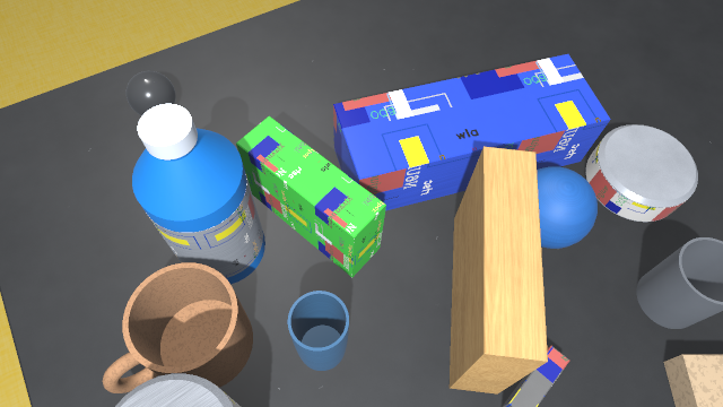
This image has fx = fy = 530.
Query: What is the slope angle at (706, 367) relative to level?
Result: 0 degrees.
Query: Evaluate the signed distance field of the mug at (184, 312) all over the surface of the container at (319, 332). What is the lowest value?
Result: 3.3 cm.
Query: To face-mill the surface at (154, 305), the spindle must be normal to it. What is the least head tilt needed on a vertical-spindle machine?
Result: 90 degrees.
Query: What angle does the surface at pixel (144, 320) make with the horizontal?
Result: 90 degrees.
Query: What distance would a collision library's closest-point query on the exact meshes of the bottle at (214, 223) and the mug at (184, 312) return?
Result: 0.9 cm.
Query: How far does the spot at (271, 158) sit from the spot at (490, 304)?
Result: 18.9 cm.
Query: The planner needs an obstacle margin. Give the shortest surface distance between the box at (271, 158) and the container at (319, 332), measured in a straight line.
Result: 4.0 cm.
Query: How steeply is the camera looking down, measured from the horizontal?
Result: 61 degrees.
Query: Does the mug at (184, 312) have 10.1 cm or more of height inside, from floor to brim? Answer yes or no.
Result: No.
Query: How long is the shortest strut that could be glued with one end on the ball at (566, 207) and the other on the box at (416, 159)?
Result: 1.7 cm.
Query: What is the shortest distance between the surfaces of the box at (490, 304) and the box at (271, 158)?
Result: 6.2 cm.
